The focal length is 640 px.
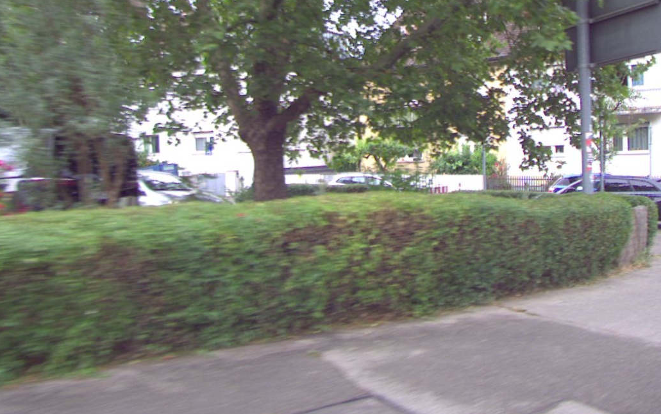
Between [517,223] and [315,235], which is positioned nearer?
[315,235]

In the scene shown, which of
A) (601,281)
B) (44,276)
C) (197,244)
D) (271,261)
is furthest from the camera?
(601,281)

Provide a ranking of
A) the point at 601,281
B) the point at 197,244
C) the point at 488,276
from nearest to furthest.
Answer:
the point at 197,244
the point at 488,276
the point at 601,281

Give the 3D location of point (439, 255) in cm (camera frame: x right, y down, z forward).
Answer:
(105, 45, 610)

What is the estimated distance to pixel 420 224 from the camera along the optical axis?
591 cm

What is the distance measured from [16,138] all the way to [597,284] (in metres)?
6.71

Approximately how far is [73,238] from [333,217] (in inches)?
81.3

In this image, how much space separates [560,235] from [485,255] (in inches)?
53.1

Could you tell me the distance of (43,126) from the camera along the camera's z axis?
6.28 meters

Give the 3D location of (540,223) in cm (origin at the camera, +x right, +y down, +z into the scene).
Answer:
(230, 17, 694)

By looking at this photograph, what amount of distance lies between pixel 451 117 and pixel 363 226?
20.4ft

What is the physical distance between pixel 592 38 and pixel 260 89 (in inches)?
204

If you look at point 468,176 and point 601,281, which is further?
point 468,176

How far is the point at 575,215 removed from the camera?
24.2 feet

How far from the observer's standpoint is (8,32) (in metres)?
5.74

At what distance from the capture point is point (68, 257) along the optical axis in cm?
414

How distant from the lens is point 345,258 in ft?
17.4

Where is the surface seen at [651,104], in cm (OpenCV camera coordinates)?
(1389, -425, 2701)

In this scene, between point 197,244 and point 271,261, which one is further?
point 271,261

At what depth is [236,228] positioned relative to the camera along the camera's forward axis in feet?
15.7

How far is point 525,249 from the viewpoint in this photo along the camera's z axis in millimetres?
6882

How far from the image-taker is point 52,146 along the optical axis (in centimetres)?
700

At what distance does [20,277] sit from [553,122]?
39.3ft
